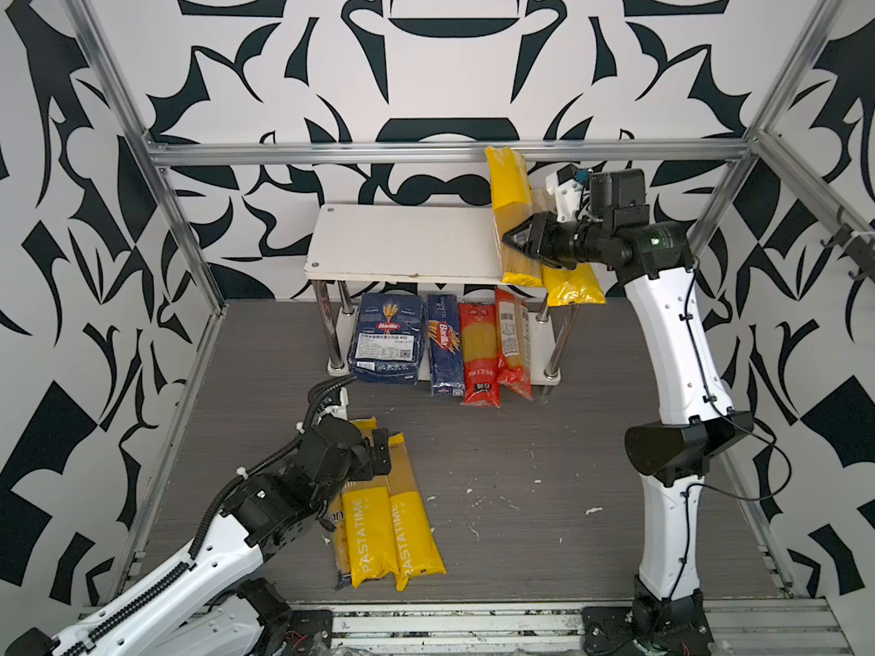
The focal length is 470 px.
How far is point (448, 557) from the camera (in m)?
0.823
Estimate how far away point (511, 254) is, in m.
0.757
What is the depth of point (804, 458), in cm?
75.6
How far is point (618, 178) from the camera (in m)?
0.585
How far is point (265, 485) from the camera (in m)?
0.544
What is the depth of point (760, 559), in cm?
83.3
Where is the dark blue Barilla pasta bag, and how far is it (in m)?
(386, 328), 0.997 m
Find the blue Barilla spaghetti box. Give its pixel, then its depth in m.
(443, 315), 1.066 m
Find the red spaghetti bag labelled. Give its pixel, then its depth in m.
(512, 318), 1.052 m
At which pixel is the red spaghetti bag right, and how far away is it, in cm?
(479, 351), 101.6 cm
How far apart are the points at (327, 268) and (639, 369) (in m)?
0.760
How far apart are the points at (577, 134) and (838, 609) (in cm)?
94.3
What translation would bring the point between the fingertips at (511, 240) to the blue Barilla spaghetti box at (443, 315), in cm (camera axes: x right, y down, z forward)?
-10.0, 10.6, 27.9
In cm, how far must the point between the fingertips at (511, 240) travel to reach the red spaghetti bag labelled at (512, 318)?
29.4
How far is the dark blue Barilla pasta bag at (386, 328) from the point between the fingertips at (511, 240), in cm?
33.7
